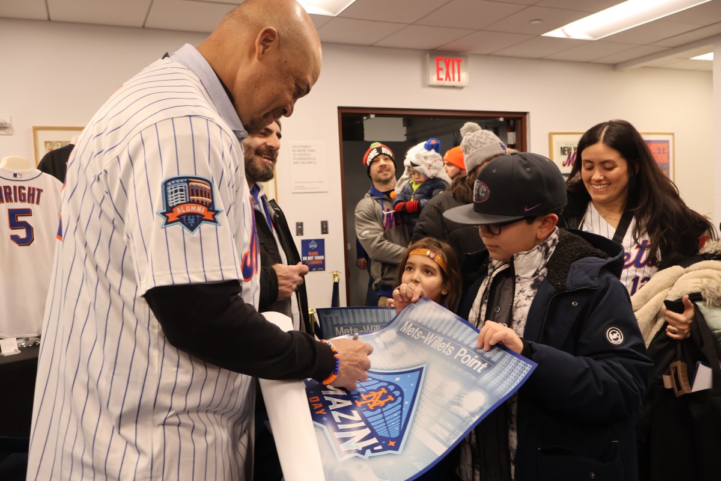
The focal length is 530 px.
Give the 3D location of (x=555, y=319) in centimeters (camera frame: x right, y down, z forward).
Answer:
(47, 19, 127)

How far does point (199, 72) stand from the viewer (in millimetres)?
1056

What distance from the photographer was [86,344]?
945mm

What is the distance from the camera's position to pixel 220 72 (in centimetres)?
110

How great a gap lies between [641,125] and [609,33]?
1.88 m

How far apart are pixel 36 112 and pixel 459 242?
3671mm

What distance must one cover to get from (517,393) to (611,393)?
21 cm

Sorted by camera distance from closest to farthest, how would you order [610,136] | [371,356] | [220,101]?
1. [220,101]
2. [371,356]
3. [610,136]

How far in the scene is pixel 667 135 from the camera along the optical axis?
272 inches

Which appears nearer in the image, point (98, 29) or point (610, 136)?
point (610, 136)

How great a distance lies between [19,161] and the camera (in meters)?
3.04

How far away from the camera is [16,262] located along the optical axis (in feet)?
9.91

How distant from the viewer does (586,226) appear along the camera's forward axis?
2.33m

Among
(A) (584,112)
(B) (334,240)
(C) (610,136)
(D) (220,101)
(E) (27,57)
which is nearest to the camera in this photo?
(D) (220,101)

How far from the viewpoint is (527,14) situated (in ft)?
14.8

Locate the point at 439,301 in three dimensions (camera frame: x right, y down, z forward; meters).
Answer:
(0.31, 0.24, 2.09)

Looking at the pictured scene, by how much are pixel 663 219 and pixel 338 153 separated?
353 centimetres

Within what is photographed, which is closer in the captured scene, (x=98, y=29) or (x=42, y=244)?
(x=42, y=244)

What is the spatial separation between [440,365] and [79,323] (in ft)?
2.37

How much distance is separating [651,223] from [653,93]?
18.4ft

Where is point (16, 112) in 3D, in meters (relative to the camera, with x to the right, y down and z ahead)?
(-2.70, -1.01, 4.18)

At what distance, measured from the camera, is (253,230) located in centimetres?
125
